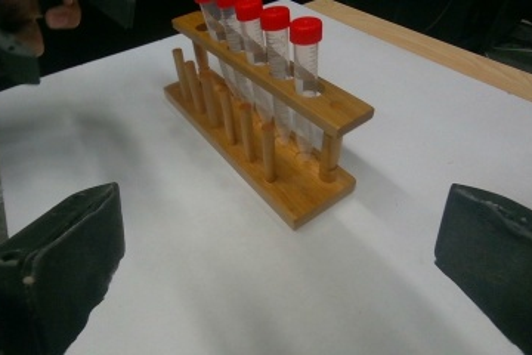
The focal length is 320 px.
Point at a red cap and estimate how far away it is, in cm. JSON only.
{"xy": [306, 25], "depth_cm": 20.0}
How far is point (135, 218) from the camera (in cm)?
27.3
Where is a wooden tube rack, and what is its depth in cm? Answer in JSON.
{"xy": [300, 182], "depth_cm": 26.7}
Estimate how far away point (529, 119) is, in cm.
32.1
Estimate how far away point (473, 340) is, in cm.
19.2
